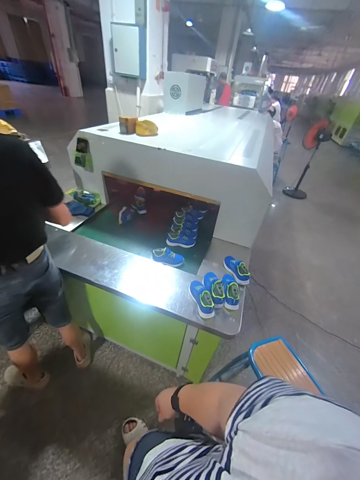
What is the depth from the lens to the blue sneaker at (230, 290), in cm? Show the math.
Edge pixels: (229, 274), (233, 310)
Real size parallel to the image plane: about 16.8 cm
Size in the image = sqrt((233 - 229)^2 + (310 - 274)^2) = 36 px
Focal length: about 200 px
Distance = focal length * real size / size in the image = 200 * 16.8 / 36 = 93.3 cm
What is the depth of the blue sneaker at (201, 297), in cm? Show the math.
Edge pixels: (193, 280), (211, 318)
Real size parallel to the image plane: about 18.0 cm
Size in the image = sqrt((211 - 193)^2 + (318 - 280)^2) = 42 px
Distance = focal length * real size / size in the image = 200 * 18.0 / 42 = 85.7 cm
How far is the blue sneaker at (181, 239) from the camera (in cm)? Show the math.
Edge pixels: (167, 236), (195, 240)
Real size parallel to the image plane: about 17.5 cm
Size in the image = sqrt((195 - 167)^2 + (240 - 236)^2) = 28 px
Distance = focal length * real size / size in the image = 200 * 17.5 / 28 = 125.0 cm
